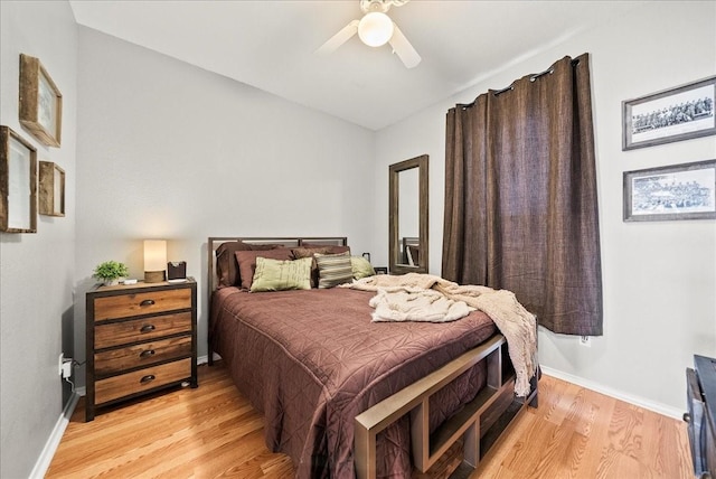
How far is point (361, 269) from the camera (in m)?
3.004
